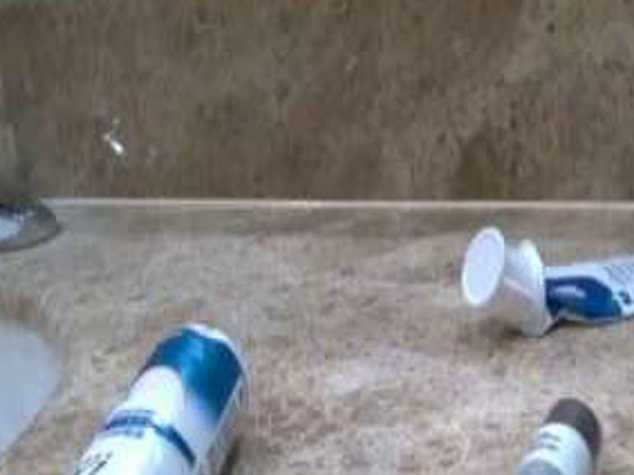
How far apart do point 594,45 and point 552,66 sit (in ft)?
0.089

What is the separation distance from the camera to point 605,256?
380 millimetres

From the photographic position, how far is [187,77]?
553mm

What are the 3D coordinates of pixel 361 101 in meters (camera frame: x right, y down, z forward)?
(0.031, -0.067, 0.497)

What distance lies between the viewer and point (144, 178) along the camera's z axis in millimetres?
592

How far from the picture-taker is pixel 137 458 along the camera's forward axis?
0.757 feet

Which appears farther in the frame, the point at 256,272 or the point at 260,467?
the point at 256,272

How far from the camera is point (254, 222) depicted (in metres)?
0.515

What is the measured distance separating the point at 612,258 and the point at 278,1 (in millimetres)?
256

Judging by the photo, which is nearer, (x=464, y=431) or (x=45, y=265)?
(x=464, y=431)

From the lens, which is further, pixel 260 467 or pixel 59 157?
pixel 59 157

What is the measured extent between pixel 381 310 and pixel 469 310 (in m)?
0.045

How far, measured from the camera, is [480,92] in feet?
1.502

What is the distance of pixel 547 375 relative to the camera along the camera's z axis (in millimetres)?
292

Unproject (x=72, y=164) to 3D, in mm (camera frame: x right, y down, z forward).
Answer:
(-183, -40, 619)

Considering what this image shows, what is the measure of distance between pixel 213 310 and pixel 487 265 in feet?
0.519

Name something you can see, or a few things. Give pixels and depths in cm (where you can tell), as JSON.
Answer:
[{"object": "dark cap", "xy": [579, 420], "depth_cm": 23.3}, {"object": "blue band", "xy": [146, 422]}, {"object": "crumpled toothpaste tube", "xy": [614, 278], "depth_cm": 34.5}]

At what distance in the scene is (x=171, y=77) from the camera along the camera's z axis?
1.834 feet
